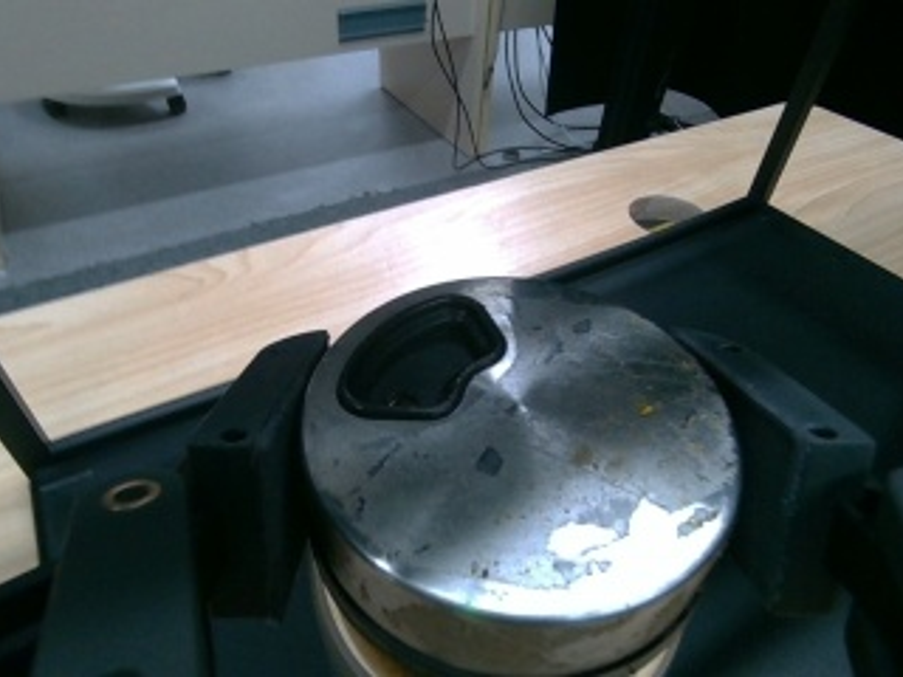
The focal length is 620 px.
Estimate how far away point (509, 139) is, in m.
1.863
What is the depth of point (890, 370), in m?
0.294
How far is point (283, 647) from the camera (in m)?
0.192
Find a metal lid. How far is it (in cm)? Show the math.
Position in the image: (523, 472)
Edges: (306, 451), (735, 451)
Apparent span = 735 - 306 = 429 px
Actual span ≈ 5.3 cm
Distance = focal length * actual span / apparent span = 620 * 5.3 / 429 = 7.7 cm
